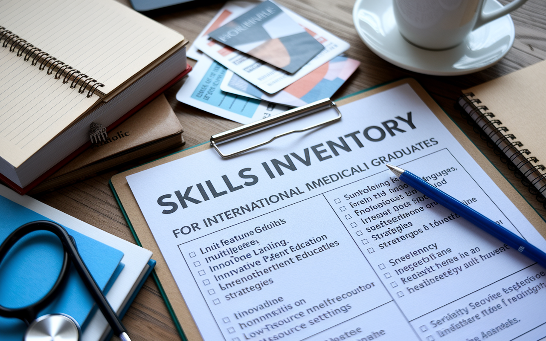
| the metal clip on clipboard seen at <273, 123> distance from the printed card seen at <300, 87> | 4.3 cm. |
| distance from camera to the printed card seen at <300, 87> | 44.3 cm. |
| the metal clip on clipboard seen at <273, 123> distance from viewpoint | 41.9 cm. |
| est. length of the metal clip on clipboard seen at <273, 123> | 9.6 cm. |
